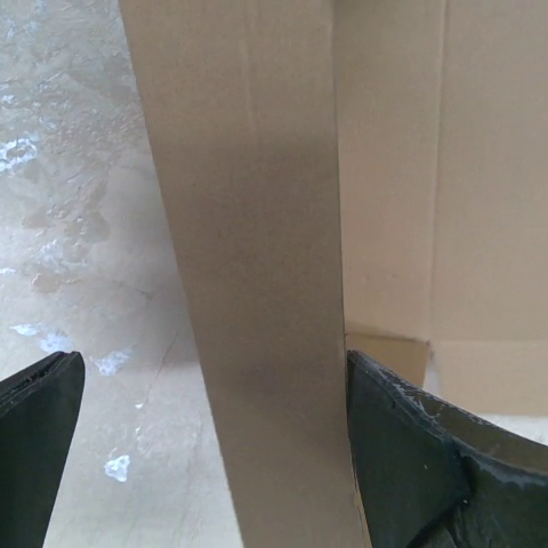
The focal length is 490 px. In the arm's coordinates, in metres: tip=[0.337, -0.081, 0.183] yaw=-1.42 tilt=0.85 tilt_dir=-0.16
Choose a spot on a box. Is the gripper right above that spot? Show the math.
Box: pixel (434, 159)
Spot straight below the gripper: (208, 361)
Error right in the picture ~ 0.159 m
Error up in the picture ~ 0.089 m
Picture right, in the arm's axes = (cos(yaw), sin(yaw)) = (cos(-1.42), sin(-1.42)) = (0.150, -0.989)
Picture up, in the arm's axes = (-sin(yaw), cos(yaw)) = (0.989, 0.150)
Move = error right * picture right + error up * picture up = 0.159 * (0.150, -0.989) + 0.089 * (0.989, 0.150) = (0.112, -0.144) m
Target = tip + move = (0.337, -0.081) + (0.112, -0.144) = (0.449, -0.225) m
Distance to move = sqrt(0.112**2 + (-0.144)**2) = 0.182 m
Lined up (within 0.02 m)? 0.182 >= 0.02, so no
